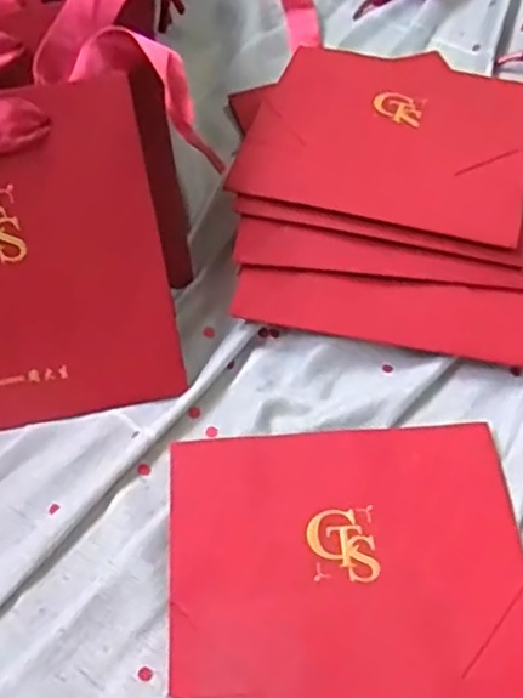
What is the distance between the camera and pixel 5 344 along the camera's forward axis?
1.032 feet

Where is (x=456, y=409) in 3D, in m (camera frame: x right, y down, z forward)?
(0.088, 0.028, 0.325)

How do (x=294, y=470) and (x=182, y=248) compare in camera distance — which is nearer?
(x=294, y=470)

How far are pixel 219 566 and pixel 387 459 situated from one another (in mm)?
86

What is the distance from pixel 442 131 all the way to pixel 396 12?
0.160 metres

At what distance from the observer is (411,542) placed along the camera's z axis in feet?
0.931

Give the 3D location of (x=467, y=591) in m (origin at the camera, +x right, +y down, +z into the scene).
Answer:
(0.079, 0.093, 0.271)

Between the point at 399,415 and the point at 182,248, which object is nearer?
the point at 399,415

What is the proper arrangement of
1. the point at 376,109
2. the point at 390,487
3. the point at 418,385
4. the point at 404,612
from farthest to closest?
the point at 376,109 > the point at 418,385 > the point at 390,487 > the point at 404,612

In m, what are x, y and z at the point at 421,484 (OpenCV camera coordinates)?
(0.067, 0.057, 0.299)

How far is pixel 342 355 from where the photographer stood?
343 mm

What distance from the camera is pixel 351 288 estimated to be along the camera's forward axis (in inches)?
13.61

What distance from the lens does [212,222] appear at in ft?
1.271

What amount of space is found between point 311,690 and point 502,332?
0.181 m

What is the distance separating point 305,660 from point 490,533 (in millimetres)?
89

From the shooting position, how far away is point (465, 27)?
1.592ft

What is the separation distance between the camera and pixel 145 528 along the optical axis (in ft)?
0.963

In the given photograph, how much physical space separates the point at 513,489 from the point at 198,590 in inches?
5.38

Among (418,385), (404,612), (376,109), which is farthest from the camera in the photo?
(376,109)

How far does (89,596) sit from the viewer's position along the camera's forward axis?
27.6cm

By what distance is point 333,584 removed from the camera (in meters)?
0.277

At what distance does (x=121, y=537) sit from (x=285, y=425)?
0.284 feet

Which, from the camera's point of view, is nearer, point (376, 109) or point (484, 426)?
point (484, 426)
